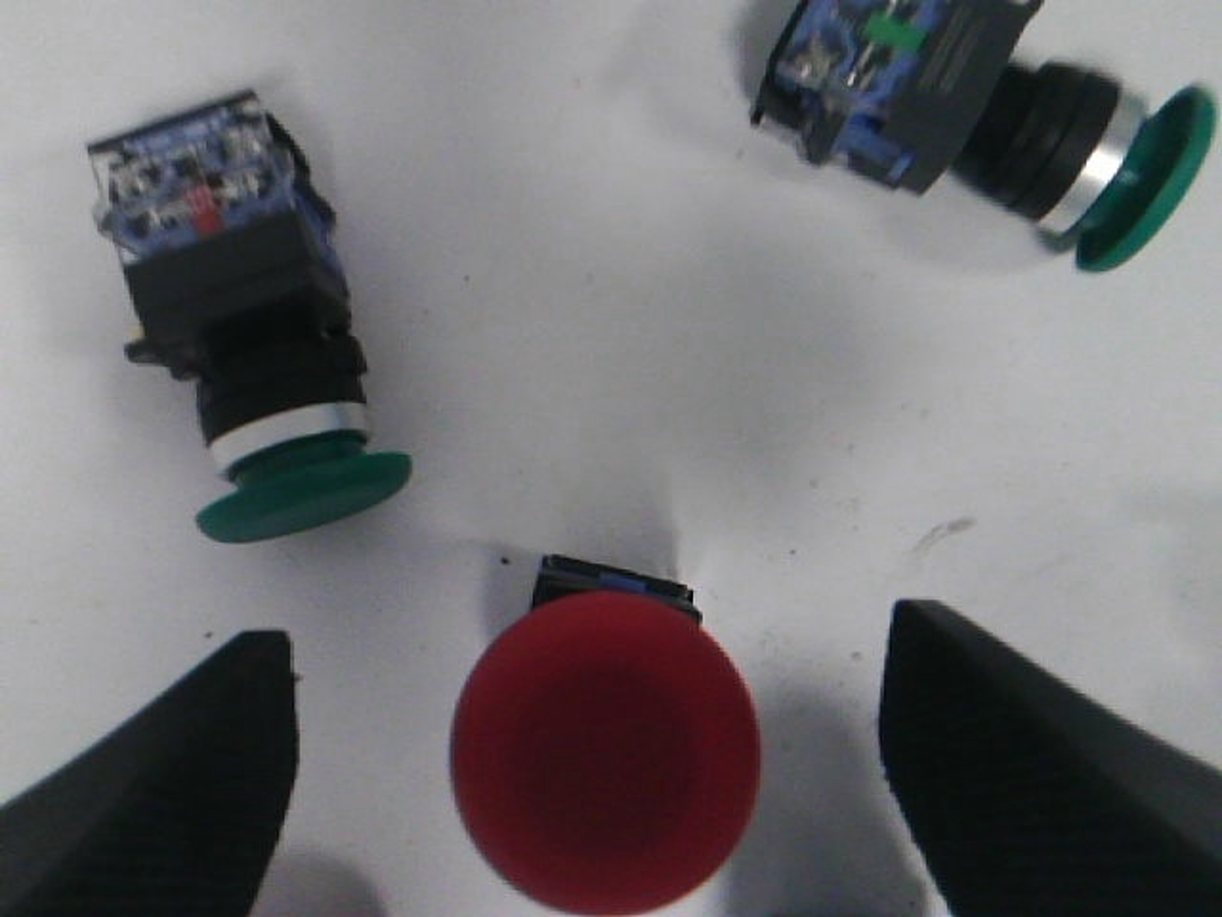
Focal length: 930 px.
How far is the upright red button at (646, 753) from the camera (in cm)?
11.7
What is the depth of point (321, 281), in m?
0.17
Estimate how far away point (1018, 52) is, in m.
0.21
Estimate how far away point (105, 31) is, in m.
0.20
